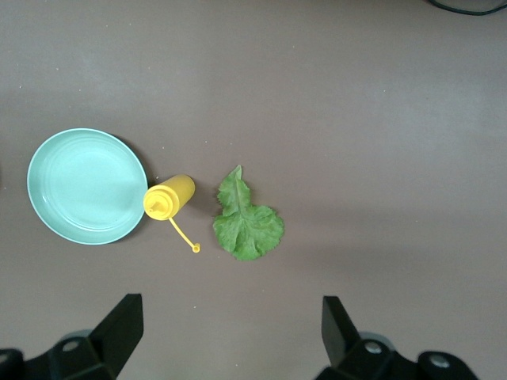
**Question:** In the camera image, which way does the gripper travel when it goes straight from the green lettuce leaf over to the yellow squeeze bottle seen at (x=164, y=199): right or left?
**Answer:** left

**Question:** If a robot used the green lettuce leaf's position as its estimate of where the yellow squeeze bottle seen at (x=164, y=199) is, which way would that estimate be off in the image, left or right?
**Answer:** right

